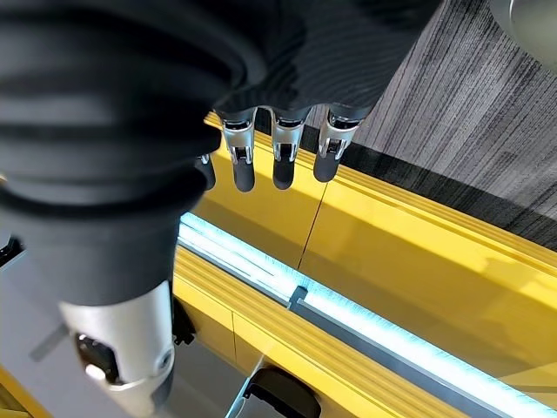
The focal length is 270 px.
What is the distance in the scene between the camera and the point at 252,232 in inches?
33.37

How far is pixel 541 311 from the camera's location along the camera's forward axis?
0.537 m

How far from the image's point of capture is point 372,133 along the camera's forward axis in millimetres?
686

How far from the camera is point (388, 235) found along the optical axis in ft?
2.015

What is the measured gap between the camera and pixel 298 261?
82.2 centimetres

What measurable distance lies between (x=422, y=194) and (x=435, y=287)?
238mm

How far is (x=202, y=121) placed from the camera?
6.0 centimetres

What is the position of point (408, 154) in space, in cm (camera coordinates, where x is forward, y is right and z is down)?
(67.3, 35.0, -16.9)

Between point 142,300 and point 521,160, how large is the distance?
0.767m

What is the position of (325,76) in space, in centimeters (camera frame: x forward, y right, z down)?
(7.7, 1.7, -4.1)

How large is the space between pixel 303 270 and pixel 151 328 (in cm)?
78.3

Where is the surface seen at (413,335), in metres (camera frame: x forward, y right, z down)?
(0.760, 0.408, 0.307)

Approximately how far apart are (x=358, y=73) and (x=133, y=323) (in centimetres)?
9.0

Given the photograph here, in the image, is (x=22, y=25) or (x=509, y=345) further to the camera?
(x=509, y=345)

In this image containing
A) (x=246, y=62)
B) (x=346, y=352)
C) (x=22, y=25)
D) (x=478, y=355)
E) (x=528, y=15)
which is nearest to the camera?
(x=22, y=25)

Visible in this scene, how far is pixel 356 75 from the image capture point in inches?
3.15

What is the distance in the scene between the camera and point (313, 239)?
0.733 meters

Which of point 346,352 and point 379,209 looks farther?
point 379,209

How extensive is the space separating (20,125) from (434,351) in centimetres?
100.8

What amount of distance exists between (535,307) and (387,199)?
1.159 ft

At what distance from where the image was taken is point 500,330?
0.611 meters

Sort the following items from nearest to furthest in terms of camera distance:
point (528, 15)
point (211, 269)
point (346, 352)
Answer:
point (528, 15)
point (346, 352)
point (211, 269)

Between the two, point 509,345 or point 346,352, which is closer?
point 346,352
